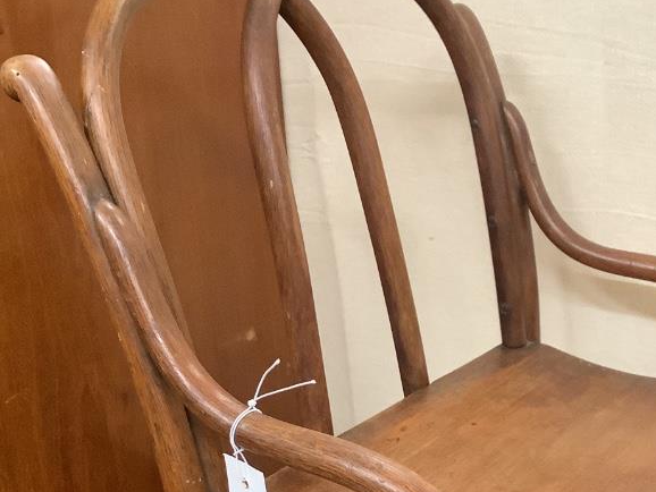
- Determine the distance from the curved bentwood armrest at pixel column 623, row 257 to the white string tie at pixel column 255, row 408. (in mm) Leave out the unit.
= 293
- How far off is the curved bentwood armrest at pixel column 623, row 257 from whoever took this picture? (in mm) Leave out the unit.
= 942
- Depth to the surface at column 478, row 295, please. (in mm) Leave out the unit.
= 1103
